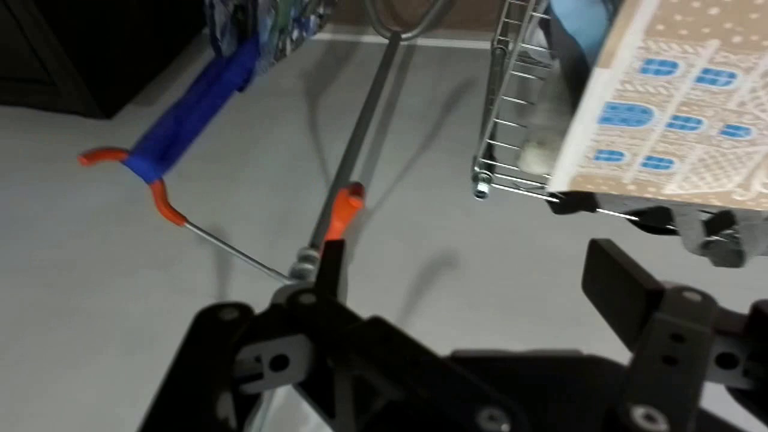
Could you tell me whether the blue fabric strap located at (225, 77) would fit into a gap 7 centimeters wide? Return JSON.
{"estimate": true}
